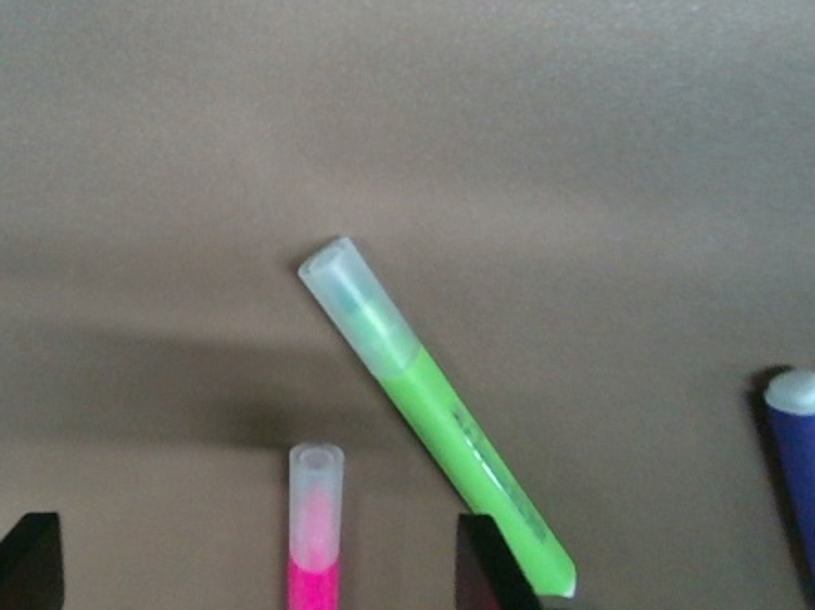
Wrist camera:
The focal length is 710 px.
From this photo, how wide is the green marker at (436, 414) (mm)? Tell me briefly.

The green marker at (436, 414): about 16 mm.

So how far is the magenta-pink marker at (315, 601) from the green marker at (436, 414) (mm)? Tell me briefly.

Approximately 76 mm.

